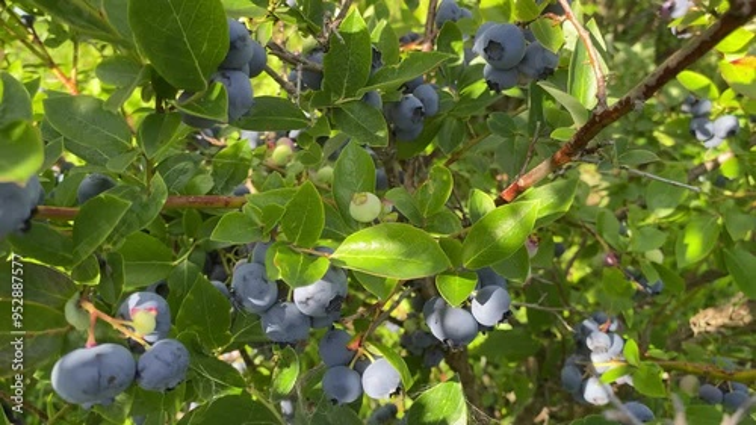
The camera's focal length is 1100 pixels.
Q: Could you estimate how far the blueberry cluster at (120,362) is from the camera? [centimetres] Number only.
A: 23.6
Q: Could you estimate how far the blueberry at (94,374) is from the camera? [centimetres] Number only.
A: 23.1
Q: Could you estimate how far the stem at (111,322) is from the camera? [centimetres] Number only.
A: 23.5
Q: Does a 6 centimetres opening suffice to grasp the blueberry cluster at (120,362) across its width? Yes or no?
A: yes
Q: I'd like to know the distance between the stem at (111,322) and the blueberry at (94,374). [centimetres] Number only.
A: 1.2
